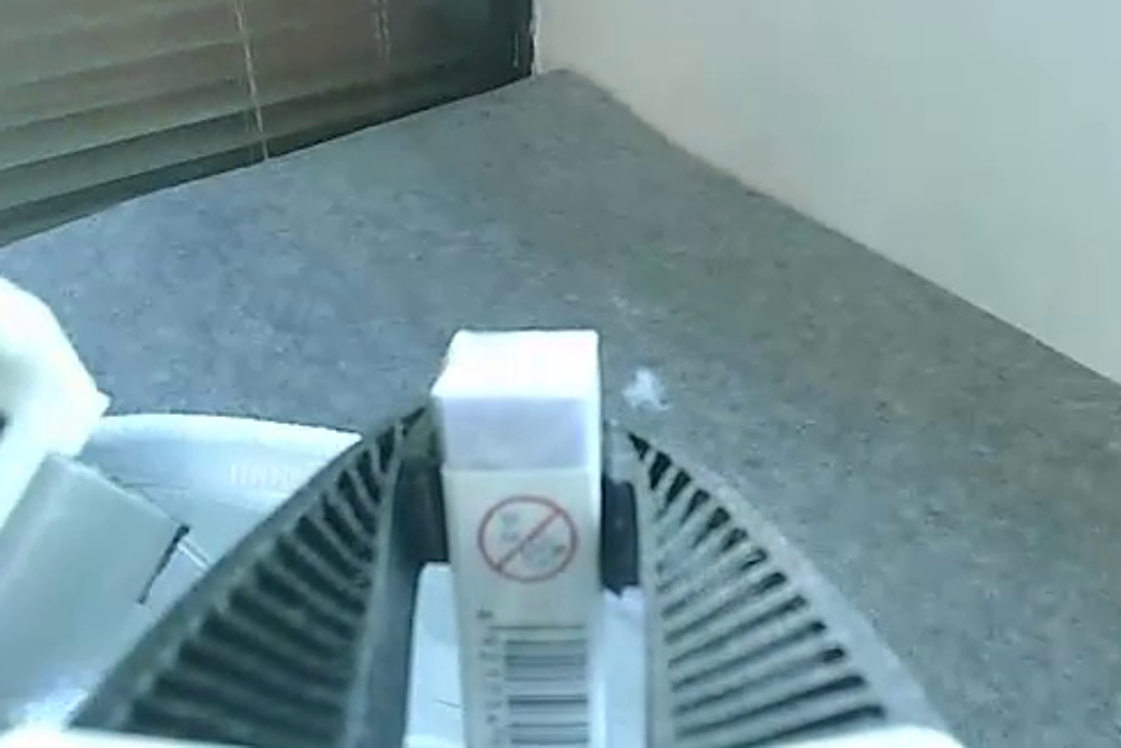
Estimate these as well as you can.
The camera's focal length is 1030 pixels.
the small white eraser at (519, 397) width: 0.7 inches
